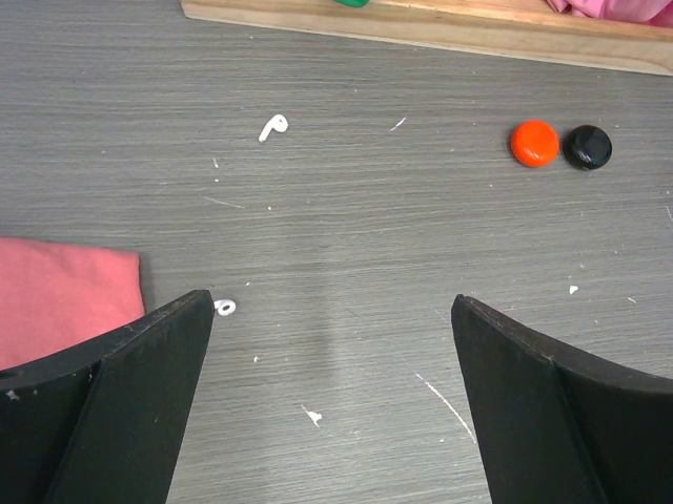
How far back from the lens is the pink cloth at 66,294 (inches)?

Approximately 12.4 inches.

Right or left: which way to slide the gripper toward the black puck at 587,146?

Pretty sure it's right.

How far to go forward till I'm level with the white earbud at 277,123 (inches)?

10.5 inches forward.

teleop check: sideways distance from claw to the pink cloth at 66,294 (inches)?

It comes to 8.1 inches left.

Please estimate how far the black puck at 587,146 lies ahead of the gripper tips along its pointing axis. Give it in inches.

About 10.8 inches.

what sideways move puts the gripper in line with the white earbud at 277,123 (inches)?

Close to 2.2 inches left.

